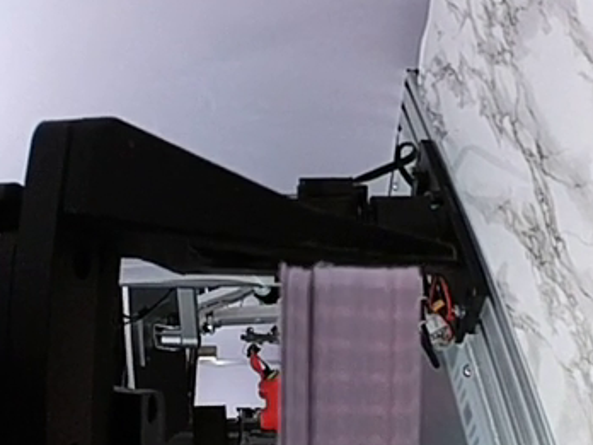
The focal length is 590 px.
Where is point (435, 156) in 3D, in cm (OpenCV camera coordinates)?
(12.5, -6.0, 52.1)

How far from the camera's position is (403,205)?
0.47 metres

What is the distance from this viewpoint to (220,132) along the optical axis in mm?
689

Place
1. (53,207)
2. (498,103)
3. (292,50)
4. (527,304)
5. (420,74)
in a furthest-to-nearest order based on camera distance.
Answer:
1. (292,50)
2. (420,74)
3. (498,103)
4. (527,304)
5. (53,207)

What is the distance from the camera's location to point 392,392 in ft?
0.22

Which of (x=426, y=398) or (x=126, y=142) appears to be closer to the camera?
(x=126, y=142)

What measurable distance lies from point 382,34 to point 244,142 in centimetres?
20.8

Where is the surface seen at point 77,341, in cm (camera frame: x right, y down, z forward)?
(-3.8, 2.1, 9.7)

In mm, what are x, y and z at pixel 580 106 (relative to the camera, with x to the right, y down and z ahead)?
(139, -57, 263)

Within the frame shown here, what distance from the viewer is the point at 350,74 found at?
63.9cm

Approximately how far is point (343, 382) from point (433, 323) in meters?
0.42

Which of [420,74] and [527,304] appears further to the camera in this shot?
[420,74]

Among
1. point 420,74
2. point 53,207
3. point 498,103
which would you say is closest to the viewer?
point 53,207

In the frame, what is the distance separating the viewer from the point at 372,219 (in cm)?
47.6

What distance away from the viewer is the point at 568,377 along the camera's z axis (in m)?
0.27

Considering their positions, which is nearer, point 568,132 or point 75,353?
point 75,353

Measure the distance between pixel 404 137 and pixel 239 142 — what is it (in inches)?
7.71

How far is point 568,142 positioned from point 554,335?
0.10 metres

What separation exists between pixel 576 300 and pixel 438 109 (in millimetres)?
284

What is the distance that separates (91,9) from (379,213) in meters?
0.38

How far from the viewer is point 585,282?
0.856 feet

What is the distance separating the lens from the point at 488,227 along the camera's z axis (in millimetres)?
396

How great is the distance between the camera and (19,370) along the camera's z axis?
8.9 cm
